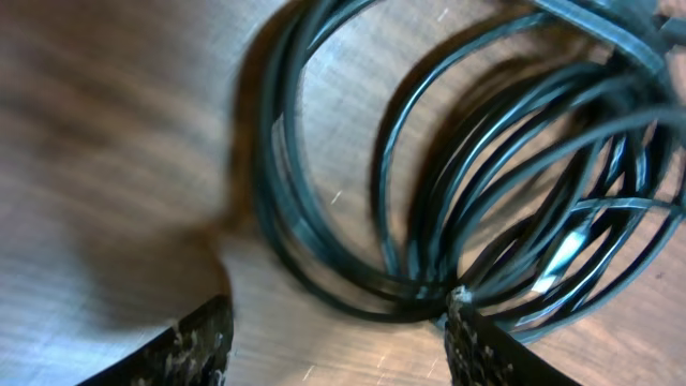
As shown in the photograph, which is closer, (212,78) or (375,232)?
(212,78)

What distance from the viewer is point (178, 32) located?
73 millimetres

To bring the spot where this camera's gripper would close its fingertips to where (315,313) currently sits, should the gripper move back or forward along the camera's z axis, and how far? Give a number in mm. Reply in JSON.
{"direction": "forward", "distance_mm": 19}

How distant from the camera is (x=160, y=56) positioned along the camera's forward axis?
0.07m

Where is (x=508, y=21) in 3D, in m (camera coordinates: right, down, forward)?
(0.049, -0.051, 0.103)

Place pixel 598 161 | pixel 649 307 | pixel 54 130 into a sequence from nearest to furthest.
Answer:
pixel 54 130 → pixel 598 161 → pixel 649 307

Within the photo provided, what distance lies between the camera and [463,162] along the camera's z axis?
0.11 meters

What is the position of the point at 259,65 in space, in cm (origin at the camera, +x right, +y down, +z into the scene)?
(-2.0, -3.0, 8.2)

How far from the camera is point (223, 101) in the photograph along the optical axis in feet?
0.27

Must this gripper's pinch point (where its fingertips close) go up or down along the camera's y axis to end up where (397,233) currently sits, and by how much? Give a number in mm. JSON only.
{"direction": "up", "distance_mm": 21}

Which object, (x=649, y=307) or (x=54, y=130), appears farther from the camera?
(x=649, y=307)

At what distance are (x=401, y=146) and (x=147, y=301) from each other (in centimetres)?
8.1

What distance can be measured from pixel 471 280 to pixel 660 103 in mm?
91

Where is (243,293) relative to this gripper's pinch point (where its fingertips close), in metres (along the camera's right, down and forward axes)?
(-0.028, -0.005, 0.006)

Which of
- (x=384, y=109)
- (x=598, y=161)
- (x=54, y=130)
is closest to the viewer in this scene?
(x=54, y=130)

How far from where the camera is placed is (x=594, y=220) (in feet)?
0.44

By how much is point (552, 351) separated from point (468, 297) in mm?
115

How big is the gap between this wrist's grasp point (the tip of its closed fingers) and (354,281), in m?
0.02

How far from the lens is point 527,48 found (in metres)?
0.11

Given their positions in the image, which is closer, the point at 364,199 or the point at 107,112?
the point at 107,112

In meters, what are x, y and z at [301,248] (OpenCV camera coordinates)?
(-0.012, 0.016, 0.102)

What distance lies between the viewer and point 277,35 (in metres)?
0.08

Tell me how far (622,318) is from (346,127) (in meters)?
0.24

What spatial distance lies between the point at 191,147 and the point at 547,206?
11.8cm

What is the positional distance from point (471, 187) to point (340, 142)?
0.153 ft

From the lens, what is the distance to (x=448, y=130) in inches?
4.29

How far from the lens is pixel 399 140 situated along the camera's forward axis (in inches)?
4.05
